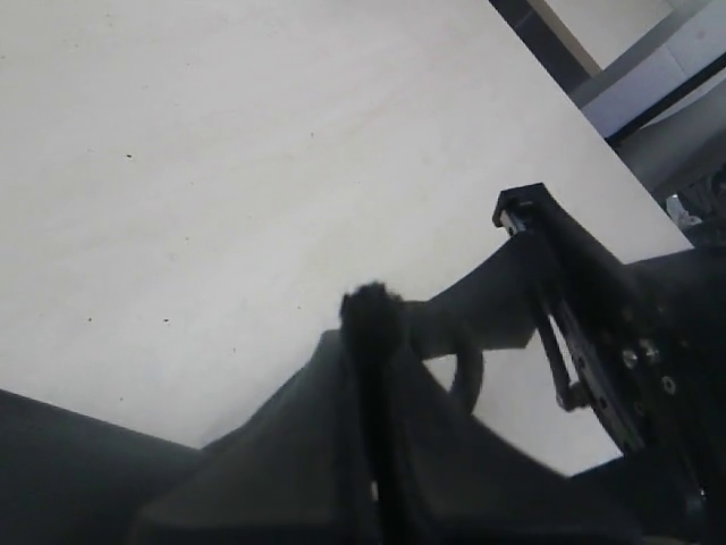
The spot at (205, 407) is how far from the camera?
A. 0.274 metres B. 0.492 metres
A. 0.274 metres
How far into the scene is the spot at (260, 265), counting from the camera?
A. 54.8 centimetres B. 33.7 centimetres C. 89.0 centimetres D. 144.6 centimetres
B. 33.7 centimetres
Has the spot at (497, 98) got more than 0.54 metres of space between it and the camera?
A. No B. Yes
B. Yes
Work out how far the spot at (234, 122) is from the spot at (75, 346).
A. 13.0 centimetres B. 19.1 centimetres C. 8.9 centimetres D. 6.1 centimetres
B. 19.1 centimetres
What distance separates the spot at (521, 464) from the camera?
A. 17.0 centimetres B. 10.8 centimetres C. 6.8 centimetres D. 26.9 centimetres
C. 6.8 centimetres
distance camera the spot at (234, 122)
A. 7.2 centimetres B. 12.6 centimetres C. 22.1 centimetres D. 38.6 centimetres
D. 38.6 centimetres
